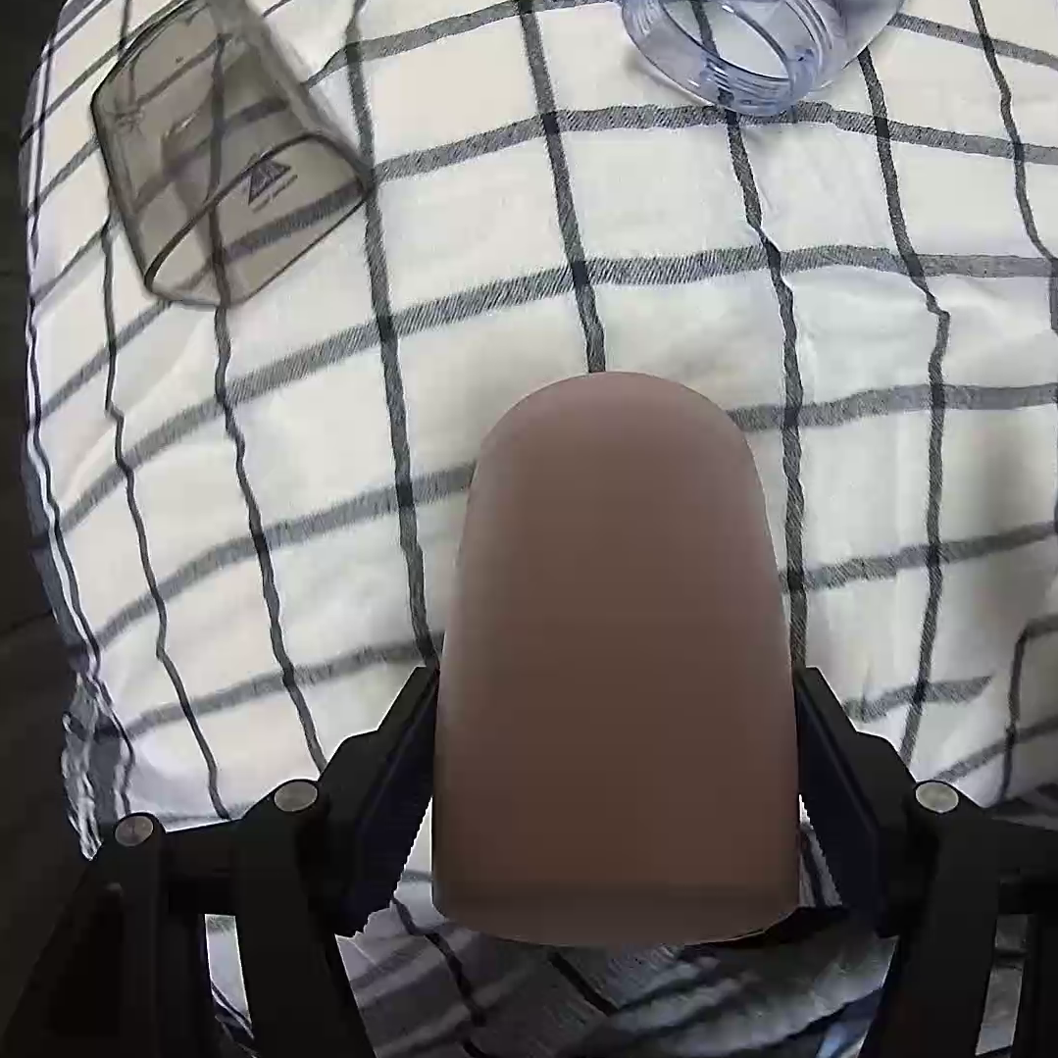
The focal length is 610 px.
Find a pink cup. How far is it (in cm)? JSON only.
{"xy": [613, 666], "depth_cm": 8.9}
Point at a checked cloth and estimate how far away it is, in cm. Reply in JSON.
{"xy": [966, 470], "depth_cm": 17.9}
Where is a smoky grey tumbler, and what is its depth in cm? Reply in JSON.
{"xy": [226, 151], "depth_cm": 14.7}
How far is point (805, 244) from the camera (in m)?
0.164
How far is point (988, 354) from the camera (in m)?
0.170
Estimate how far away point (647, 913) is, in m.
0.074
